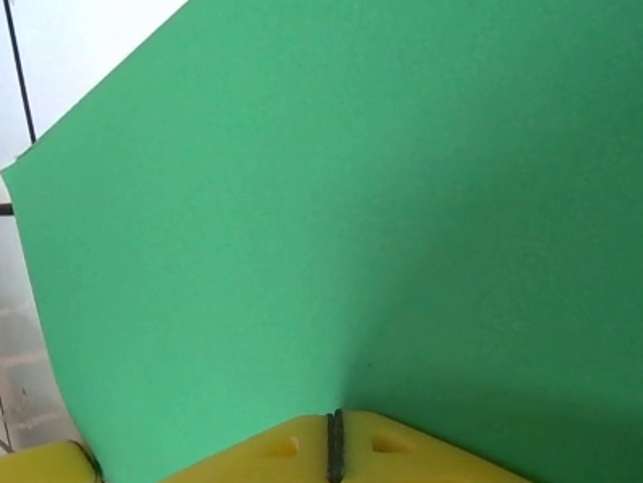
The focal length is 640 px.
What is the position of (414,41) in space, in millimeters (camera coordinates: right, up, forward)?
(11, 23, 72)

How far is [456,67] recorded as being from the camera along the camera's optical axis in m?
0.069

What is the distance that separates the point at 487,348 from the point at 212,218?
0.056m

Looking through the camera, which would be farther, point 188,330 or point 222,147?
point 188,330

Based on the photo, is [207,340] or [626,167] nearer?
[626,167]

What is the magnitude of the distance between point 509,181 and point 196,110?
0.199ft

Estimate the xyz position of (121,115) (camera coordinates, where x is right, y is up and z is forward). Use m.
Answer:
(-0.041, 0.026, 0.129)

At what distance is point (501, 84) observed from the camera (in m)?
0.066

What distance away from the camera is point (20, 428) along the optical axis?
246 millimetres

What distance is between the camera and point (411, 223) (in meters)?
0.079

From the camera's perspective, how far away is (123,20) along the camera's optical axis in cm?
12.1

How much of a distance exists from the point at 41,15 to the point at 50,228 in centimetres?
5.7

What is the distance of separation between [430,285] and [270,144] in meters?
0.034

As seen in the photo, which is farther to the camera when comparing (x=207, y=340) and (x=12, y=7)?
(x=12, y=7)

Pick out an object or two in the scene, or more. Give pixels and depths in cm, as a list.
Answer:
- paper (454, 144): 7.2 cm

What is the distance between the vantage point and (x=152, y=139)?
0.399ft

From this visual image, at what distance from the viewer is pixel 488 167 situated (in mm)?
69

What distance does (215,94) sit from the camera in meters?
0.104
